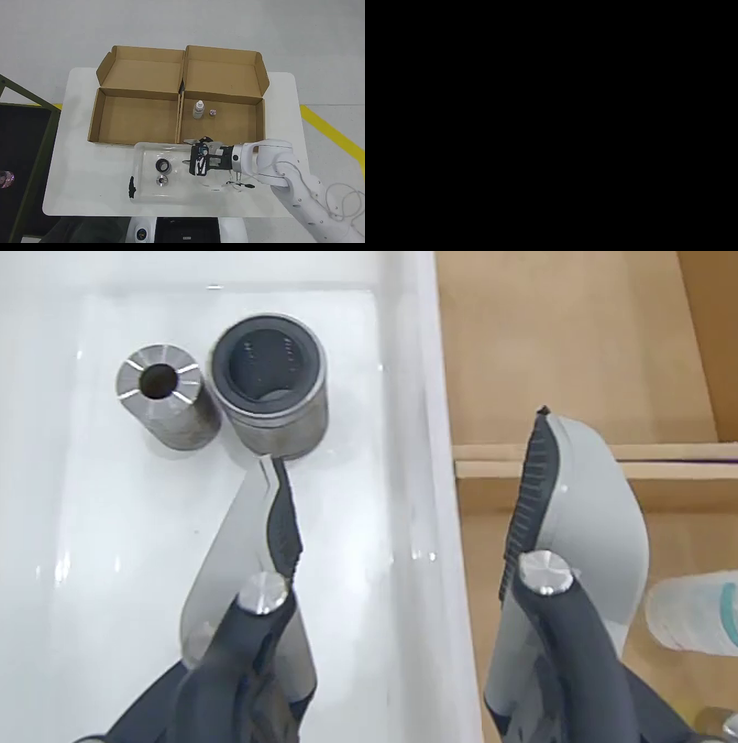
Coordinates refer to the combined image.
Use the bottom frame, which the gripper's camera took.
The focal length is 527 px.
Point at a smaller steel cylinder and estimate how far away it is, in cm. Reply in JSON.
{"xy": [164, 401], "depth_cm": 24.0}
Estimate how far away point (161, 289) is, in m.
0.31
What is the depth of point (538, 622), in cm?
8.2
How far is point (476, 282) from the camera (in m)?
0.34
